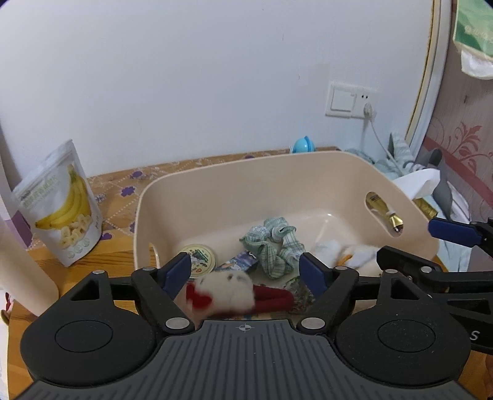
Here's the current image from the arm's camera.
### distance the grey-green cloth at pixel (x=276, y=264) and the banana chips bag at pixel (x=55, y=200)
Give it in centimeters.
Around 30.6cm.

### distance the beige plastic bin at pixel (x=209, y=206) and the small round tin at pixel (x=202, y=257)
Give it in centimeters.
Around 6.6cm.

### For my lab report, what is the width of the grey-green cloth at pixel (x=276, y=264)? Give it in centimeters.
5.9cm or so.

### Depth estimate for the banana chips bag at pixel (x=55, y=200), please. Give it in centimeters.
That's 23.2cm.

